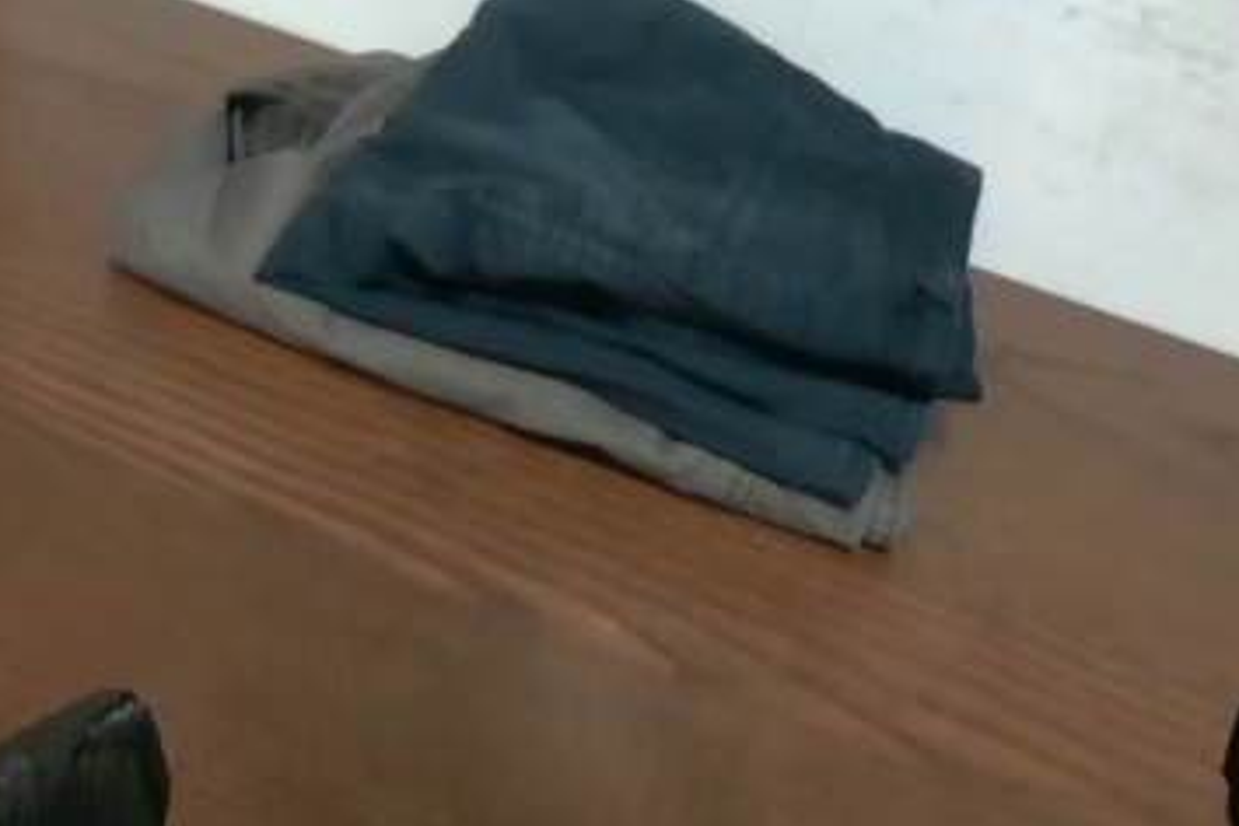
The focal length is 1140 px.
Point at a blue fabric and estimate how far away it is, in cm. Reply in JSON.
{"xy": [628, 215], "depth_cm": 39.3}
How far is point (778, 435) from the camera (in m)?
0.385
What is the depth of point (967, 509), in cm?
42.6
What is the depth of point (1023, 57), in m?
0.550
